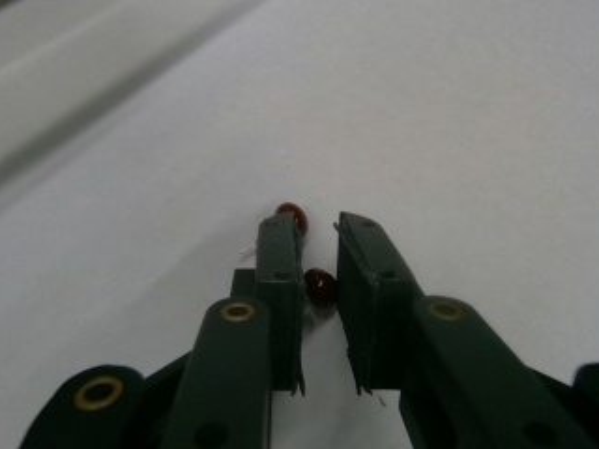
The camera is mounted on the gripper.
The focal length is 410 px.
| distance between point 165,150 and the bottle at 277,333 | Not in view |
| distance camera to point 175,328 | 107 mm |
| point 49,208 distance from lens | 117 mm |
| small dark red bead (x, y) | 319,287 |
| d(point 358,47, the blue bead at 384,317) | Not in frame |
